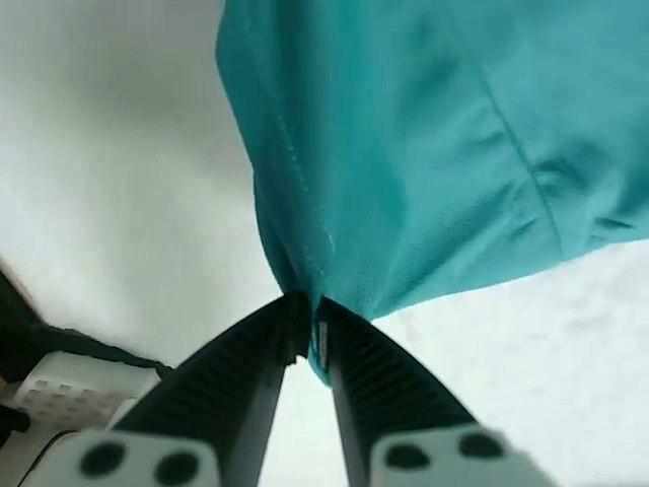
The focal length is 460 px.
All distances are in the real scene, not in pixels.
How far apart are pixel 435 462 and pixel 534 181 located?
0.114 metres

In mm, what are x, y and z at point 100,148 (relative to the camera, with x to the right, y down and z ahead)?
(-84, -34, 166)

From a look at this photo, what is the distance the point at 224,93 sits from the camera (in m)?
0.152

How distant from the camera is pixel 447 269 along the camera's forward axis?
0.170m

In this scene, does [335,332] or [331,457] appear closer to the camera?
[335,332]

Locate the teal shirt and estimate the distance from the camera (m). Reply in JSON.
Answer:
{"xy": [425, 152], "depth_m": 0.153}

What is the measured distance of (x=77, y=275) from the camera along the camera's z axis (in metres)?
0.196

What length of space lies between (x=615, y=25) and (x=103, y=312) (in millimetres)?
219

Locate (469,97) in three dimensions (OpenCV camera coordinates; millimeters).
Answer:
(43, -46, 145)

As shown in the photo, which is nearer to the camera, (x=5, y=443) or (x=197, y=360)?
(x=197, y=360)

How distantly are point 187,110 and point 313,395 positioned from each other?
141 millimetres

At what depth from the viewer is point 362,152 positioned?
0.153 metres

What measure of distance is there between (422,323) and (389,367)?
0.316 ft

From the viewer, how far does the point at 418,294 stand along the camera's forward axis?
0.175 m

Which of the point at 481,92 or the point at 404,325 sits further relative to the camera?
the point at 404,325

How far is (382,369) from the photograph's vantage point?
0.333ft

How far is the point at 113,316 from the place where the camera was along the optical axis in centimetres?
20.5

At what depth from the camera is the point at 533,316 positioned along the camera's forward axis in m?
0.189
